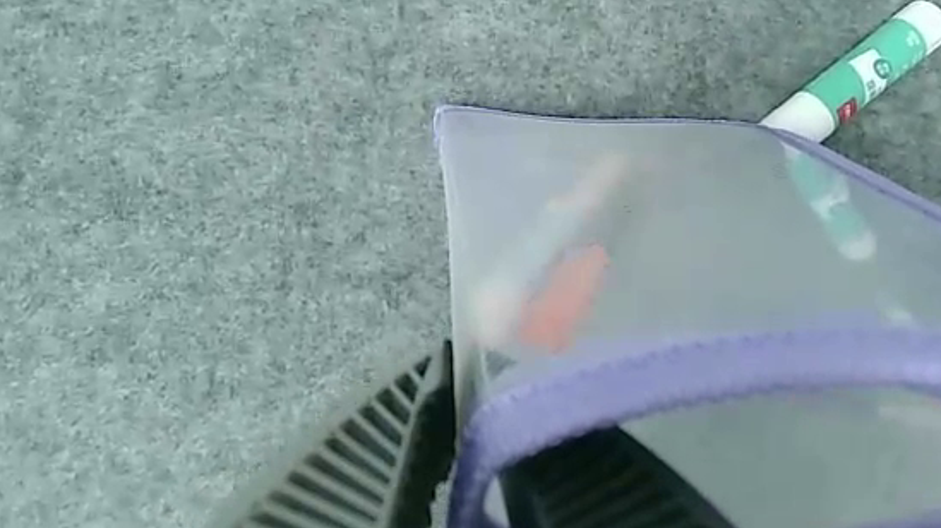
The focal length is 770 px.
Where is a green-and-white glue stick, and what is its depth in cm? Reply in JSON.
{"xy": [919, 30], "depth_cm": 28.6}
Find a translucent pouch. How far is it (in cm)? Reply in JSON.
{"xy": [839, 355], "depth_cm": 9.3}
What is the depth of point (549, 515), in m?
0.095
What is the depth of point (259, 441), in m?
0.277
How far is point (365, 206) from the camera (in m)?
0.289
